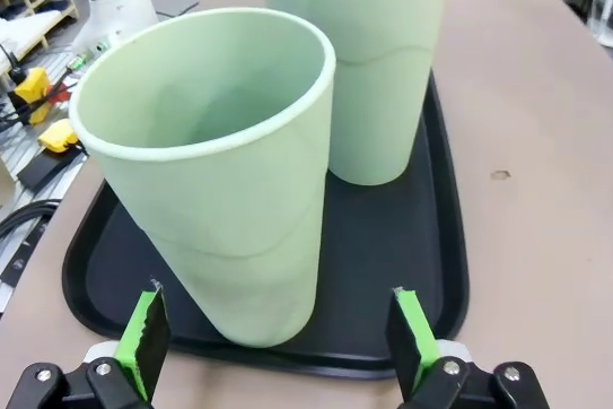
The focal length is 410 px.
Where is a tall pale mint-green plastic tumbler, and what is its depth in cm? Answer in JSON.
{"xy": [202, 116], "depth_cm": 18.4}
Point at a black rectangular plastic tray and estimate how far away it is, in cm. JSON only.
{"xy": [391, 235], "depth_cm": 26.0}
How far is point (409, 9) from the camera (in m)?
0.178
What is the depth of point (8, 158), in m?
0.616
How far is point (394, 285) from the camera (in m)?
0.236
